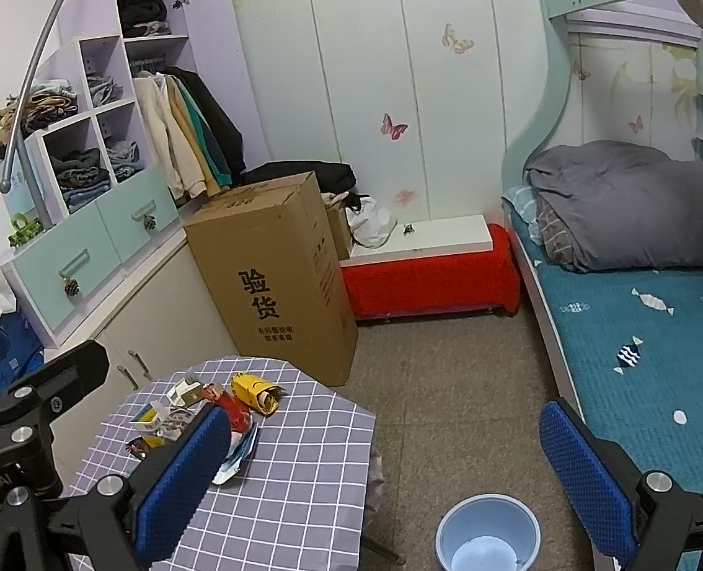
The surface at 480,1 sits 4.1 feet from the camera.
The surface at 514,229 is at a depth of 5.2 feet.
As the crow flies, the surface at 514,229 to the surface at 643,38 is 4.0 feet.
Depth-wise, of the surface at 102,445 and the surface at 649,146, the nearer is the surface at 102,445.
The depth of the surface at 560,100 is 4.6 feet.
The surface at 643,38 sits 3.7 feet from the camera.
